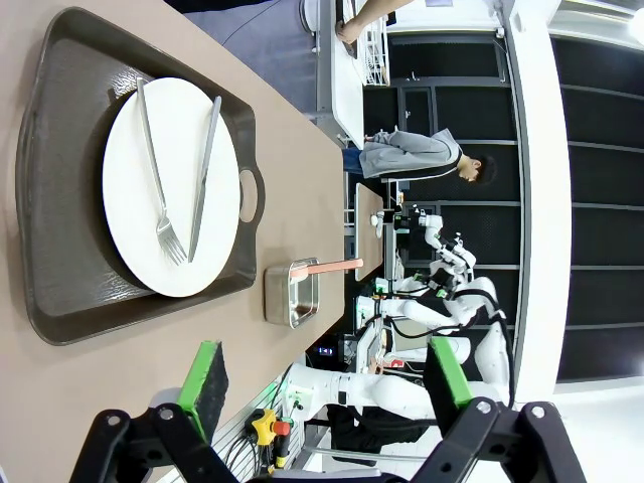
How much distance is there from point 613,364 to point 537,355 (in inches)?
49.83

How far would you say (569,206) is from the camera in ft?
12.231

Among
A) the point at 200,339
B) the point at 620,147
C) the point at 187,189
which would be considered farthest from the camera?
the point at 620,147

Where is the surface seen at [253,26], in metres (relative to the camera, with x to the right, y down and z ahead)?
(-0.447, -1.464, 2.100)

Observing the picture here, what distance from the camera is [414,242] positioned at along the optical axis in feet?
15.393

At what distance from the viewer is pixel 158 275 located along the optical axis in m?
0.367

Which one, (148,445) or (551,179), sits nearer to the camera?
(148,445)

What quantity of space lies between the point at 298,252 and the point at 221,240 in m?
0.363

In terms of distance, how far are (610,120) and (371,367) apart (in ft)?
14.286

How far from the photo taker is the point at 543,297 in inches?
152.97

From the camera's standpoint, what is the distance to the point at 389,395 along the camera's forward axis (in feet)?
3.295

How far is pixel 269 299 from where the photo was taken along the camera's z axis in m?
0.660

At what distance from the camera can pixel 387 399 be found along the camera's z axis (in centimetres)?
100.5

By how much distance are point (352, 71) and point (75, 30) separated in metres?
1.435

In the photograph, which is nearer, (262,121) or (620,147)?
(262,121)

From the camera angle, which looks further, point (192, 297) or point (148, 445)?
point (192, 297)

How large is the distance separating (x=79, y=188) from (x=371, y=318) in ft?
6.815

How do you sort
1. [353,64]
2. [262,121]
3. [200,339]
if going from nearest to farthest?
[200,339]
[262,121]
[353,64]

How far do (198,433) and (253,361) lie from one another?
555 millimetres

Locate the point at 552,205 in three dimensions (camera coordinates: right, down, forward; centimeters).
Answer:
(282.0, -50.1, 380.2)

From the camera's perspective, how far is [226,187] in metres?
0.504

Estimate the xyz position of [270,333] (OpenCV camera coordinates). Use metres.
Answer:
(-0.097, 0.168, 0.693)

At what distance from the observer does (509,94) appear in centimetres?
416.5
